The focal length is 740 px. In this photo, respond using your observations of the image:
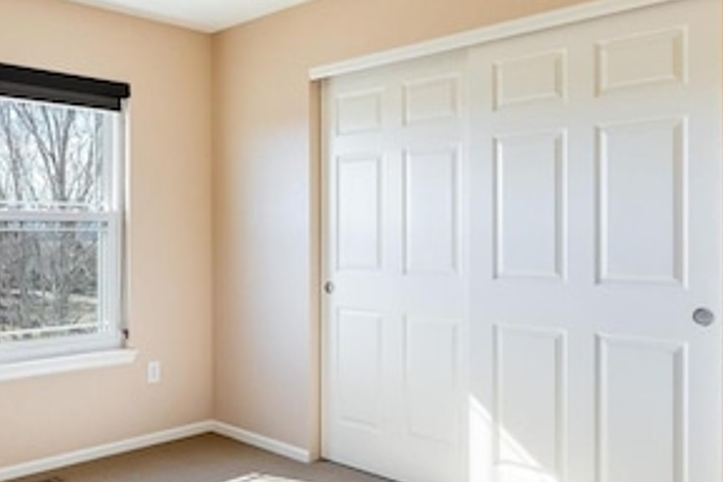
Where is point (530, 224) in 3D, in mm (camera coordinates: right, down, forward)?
(668, -66, 3284)

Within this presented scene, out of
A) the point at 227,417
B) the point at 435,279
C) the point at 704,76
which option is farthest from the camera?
the point at 227,417

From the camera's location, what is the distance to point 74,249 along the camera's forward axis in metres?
3.86

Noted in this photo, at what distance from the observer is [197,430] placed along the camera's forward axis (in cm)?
446

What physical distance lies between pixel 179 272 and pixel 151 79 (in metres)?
1.16

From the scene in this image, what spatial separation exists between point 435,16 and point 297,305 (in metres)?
1.66

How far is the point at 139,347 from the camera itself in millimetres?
4122

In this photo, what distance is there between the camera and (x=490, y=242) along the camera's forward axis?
11.2ft

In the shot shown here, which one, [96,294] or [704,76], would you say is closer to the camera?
[704,76]

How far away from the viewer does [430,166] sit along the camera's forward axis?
3663mm

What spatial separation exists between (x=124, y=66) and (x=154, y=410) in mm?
2010

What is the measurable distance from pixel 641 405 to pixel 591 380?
0.63 ft

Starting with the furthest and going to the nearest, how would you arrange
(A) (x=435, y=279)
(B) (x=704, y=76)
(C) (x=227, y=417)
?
1. (C) (x=227, y=417)
2. (A) (x=435, y=279)
3. (B) (x=704, y=76)

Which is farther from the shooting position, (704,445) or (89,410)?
(89,410)

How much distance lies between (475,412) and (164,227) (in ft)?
6.63

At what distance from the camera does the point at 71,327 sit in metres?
3.86

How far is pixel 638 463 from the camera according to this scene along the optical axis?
9.93 ft

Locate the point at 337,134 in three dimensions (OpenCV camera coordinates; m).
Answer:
(-0.15, -0.57, 4.02)

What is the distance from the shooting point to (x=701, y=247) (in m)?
2.88

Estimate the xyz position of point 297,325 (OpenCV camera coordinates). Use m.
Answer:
(-0.38, 0.47, 4.13)

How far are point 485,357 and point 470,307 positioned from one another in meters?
0.23

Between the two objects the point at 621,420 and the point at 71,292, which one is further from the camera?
the point at 71,292

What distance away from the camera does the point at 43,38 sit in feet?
12.0
